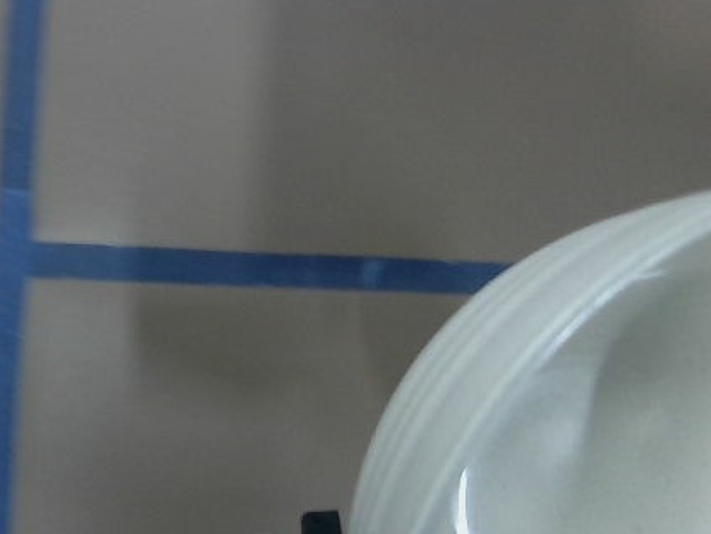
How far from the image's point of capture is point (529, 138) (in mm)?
251

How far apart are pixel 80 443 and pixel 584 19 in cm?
20.0

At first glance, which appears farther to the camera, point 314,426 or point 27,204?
point 314,426

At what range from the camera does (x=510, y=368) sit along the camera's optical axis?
4.99 inches

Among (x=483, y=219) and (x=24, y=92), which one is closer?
(x=24, y=92)

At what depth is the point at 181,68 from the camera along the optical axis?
22.5cm

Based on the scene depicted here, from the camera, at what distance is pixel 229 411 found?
0.240 m

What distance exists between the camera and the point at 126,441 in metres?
0.234

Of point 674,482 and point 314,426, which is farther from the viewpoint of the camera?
point 314,426

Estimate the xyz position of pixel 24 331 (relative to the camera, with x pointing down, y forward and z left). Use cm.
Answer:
(1.9, 22.4, 9.6)

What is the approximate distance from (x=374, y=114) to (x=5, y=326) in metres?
0.125

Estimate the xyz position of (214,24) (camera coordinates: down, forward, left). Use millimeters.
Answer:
(-69, 225, 41)

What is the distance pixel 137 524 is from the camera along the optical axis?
9.33 inches

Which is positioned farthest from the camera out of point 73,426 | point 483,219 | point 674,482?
point 483,219

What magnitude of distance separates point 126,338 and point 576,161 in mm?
149

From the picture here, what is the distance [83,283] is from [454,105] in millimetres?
123

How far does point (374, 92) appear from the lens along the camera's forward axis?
23.9cm

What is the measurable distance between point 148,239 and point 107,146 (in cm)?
2.9

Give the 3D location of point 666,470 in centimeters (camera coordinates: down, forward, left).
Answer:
(5.1, 20.6, -7.8)

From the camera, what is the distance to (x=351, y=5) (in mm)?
233

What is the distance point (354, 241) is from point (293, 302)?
2.6 centimetres

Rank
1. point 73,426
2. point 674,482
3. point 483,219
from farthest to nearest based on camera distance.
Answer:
point 483,219 → point 73,426 → point 674,482

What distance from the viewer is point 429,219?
9.74 inches
